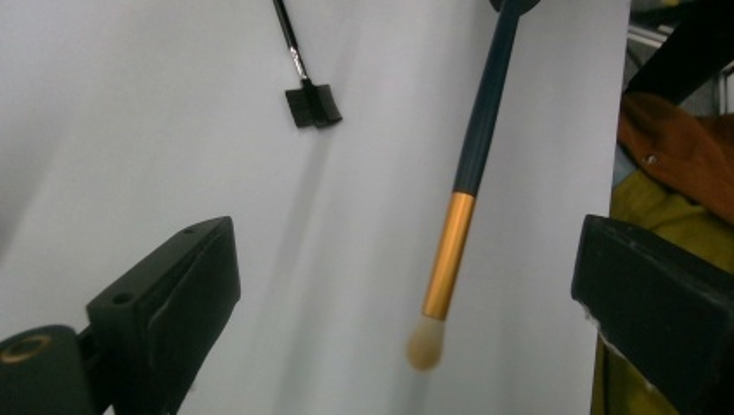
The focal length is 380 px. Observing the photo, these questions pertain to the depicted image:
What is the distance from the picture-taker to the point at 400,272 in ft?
0.612

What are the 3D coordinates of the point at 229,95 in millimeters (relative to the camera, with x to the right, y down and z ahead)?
(-74, -60, 199)

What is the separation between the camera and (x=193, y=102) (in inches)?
7.71

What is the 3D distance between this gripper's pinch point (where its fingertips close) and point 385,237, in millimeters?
77

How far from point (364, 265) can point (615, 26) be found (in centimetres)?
23.1

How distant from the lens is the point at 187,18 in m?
0.208

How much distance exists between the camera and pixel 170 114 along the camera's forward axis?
19.2 cm

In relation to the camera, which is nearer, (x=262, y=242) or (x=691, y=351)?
(x=691, y=351)

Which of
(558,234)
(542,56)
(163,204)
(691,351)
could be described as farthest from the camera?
(542,56)

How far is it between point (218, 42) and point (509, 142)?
173mm

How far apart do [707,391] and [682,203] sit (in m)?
0.254

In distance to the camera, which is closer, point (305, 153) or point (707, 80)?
point (305, 153)

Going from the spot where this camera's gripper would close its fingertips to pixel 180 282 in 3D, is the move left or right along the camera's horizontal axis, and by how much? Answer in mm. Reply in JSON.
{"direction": "left", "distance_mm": 43}

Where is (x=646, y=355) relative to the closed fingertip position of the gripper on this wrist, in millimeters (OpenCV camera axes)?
(44, 21, -42)

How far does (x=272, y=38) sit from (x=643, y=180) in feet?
0.913

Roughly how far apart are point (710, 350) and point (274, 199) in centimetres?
16.5

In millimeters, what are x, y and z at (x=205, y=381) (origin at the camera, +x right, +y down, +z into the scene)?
(-71, 76, 162)

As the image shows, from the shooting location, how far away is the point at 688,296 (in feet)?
0.208

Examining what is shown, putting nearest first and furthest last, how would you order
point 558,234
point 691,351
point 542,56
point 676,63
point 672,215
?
point 691,351 < point 558,234 < point 542,56 < point 672,215 < point 676,63

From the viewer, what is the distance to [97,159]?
0.181 meters

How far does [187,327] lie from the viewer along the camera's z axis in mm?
70

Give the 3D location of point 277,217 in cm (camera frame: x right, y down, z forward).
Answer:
(-4.4, 0.5, 18.6)

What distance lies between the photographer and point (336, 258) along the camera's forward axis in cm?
18.4

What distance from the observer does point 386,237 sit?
0.190 metres

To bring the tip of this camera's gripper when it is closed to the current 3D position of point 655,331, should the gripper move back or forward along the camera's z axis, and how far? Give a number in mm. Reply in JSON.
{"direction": "back", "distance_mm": 44}

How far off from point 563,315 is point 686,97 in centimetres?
36.2

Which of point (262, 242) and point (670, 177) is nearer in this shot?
point (262, 242)
